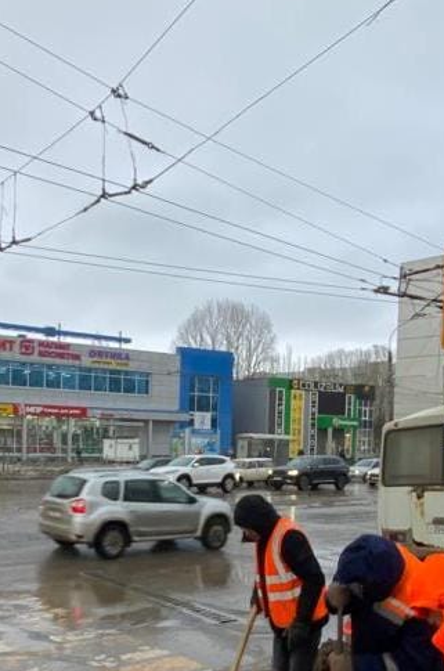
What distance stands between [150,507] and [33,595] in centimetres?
427

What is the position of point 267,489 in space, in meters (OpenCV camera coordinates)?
(2.11, 7.07, 33.27)

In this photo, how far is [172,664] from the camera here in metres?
6.75

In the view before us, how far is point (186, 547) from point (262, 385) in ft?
152

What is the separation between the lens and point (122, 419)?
46.9 metres

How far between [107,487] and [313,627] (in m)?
9.47

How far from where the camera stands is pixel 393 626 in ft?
10.5

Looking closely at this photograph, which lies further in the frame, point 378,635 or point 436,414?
point 436,414

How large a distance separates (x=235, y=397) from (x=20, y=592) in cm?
5300

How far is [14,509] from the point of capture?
71.2ft

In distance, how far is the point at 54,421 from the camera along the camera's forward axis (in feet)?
146

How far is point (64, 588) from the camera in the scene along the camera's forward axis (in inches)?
404

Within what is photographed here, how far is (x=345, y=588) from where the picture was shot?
10.4ft

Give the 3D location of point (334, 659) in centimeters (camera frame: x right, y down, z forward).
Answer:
(55, 159, 348)

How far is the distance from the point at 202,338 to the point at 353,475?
37207 mm

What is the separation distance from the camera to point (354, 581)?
3.18 m

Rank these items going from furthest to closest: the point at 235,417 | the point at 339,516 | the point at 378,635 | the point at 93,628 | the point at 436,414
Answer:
the point at 235,417
the point at 339,516
the point at 436,414
the point at 93,628
the point at 378,635

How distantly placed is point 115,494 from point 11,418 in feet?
103

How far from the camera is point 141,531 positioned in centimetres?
1371

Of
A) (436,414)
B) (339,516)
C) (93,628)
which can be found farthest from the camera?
(339,516)

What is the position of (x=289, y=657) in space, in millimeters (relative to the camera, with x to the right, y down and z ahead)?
(433, 2060, 4560)

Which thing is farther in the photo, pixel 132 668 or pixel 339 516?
pixel 339 516
